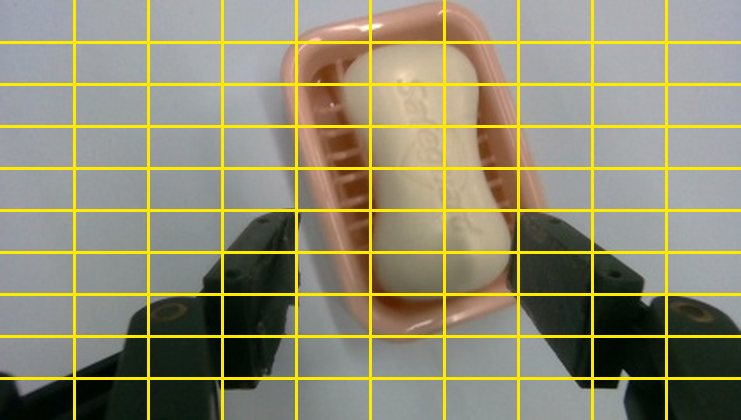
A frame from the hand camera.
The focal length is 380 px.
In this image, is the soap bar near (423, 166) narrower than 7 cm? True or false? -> True.
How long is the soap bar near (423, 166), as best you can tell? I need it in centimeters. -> 9.3 cm.
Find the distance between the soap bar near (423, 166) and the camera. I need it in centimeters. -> 13.2 cm.
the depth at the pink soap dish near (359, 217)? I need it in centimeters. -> 14.8 cm.
